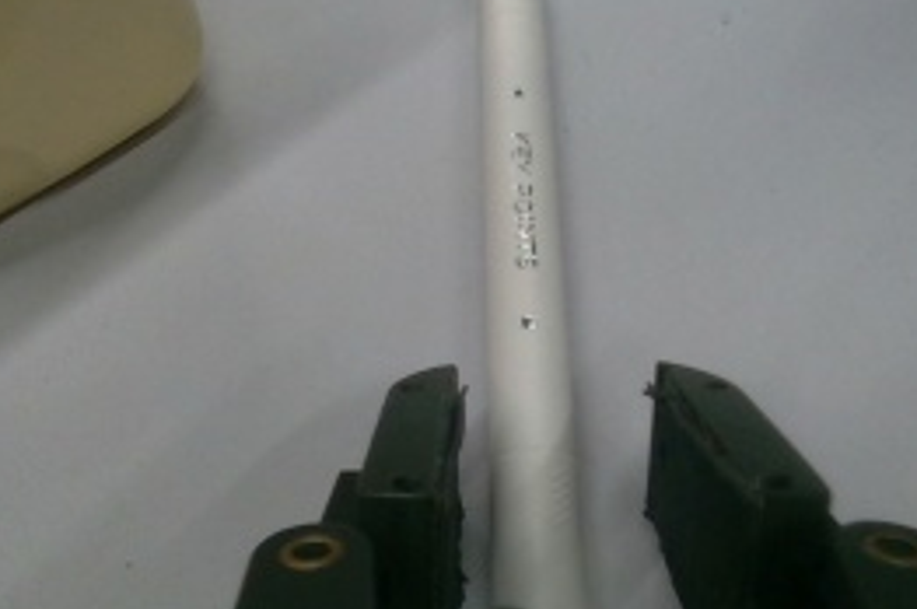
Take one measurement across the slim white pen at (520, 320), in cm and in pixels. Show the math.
Real span ≈ 1.2 cm
Edges: (487, 321), (560, 319)
Span in the image = sqrt((560 - 487)^2 + (321 - 319)^2) = 73 px
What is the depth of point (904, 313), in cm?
12.6
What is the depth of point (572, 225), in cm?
13.6
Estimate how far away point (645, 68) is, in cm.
15.3
